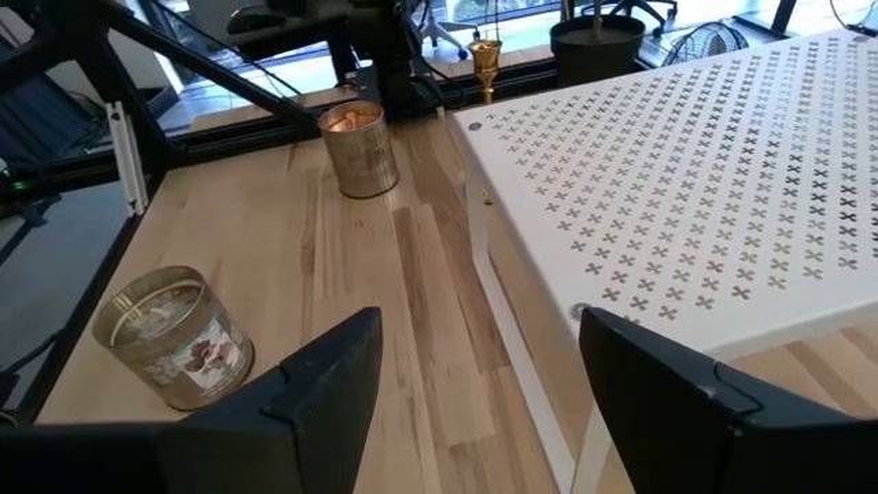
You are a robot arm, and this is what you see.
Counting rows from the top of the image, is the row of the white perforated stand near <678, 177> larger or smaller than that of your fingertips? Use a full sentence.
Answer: The row number is smaller for the white perforated stand near <678, 177>.
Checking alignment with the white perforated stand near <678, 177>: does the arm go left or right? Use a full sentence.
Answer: From the hand's current position, the white perforated stand near <678, 177> is to the right.
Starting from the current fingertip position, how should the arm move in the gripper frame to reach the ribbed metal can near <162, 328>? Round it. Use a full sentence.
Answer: The three-part move needed to put the fingertips on the ribbed metal can near <162, 328> is 9 in to the left, 4 in down and 7 in forward.
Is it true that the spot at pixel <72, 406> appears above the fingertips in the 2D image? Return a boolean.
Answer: False.
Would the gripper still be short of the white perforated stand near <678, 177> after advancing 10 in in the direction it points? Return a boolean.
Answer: False
